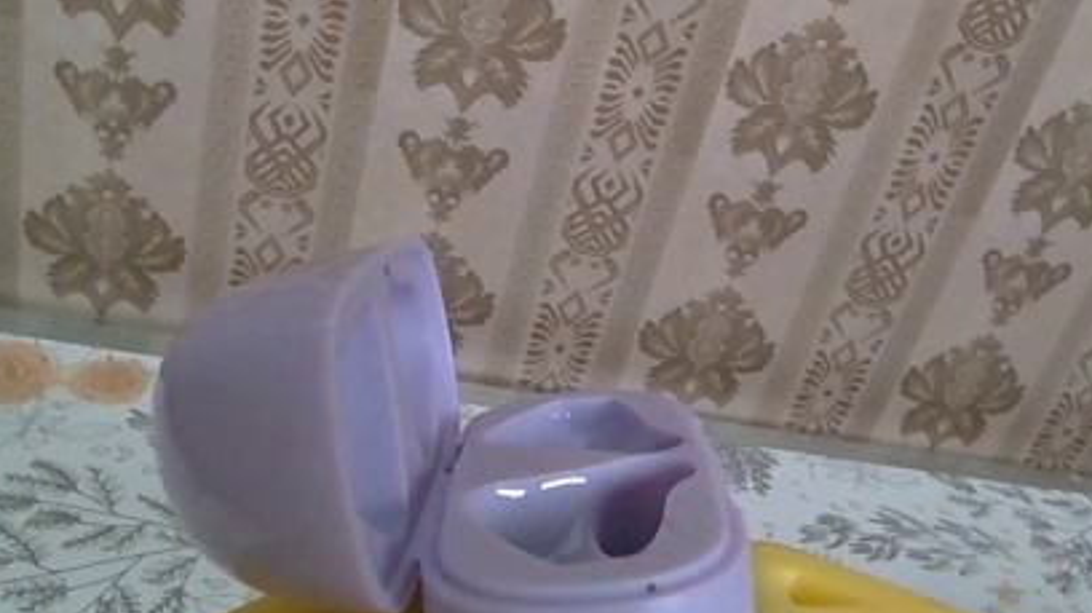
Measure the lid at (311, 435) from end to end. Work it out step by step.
True size ≈ 2.1 cm
Opposite edges: (280, 279), (346, 607)
Apparent size = √((346 - 280)² + (607 - 279)²) = 335 px
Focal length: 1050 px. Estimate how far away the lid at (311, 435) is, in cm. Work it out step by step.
Distance from the camera = focal length · true size / apparent size = 1050 · 2.1 / 335 = 6.6 cm
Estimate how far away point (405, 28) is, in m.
0.427
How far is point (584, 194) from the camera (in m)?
0.470
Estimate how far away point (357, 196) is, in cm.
46.2
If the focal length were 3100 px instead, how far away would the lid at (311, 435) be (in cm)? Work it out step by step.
Distance from the camera = focal length · true size / apparent size = 3100 · 2.1 / 335 = 19.4 cm
